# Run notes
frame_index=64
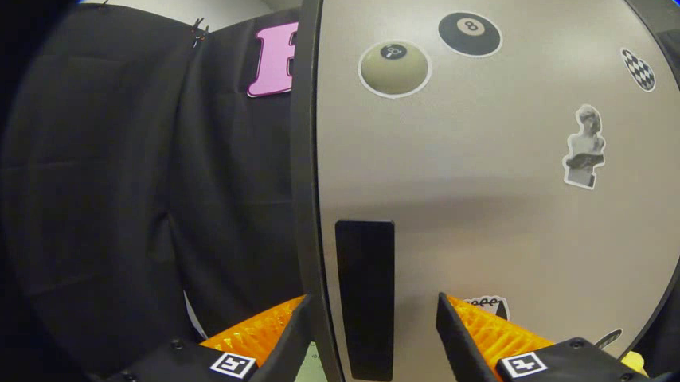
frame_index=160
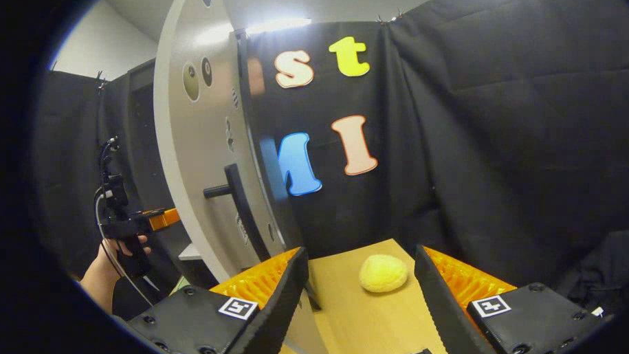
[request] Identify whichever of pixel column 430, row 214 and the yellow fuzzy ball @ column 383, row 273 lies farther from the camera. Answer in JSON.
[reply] {"estimate": "pixel column 430, row 214"}
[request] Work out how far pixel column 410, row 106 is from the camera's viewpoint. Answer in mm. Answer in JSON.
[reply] {"estimate_mm": 932}
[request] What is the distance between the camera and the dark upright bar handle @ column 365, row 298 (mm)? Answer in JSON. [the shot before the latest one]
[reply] {"estimate_mm": 163}
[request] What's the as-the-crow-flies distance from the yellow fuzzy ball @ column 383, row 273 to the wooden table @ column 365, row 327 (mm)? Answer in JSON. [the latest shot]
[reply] {"estimate_mm": 222}
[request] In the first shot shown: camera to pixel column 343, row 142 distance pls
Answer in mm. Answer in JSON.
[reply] {"estimate_mm": 158}
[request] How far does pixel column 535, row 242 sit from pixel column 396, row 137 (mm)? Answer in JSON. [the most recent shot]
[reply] {"estimate_mm": 844}
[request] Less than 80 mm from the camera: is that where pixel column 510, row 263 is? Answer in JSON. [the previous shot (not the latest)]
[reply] {"estimate": false}
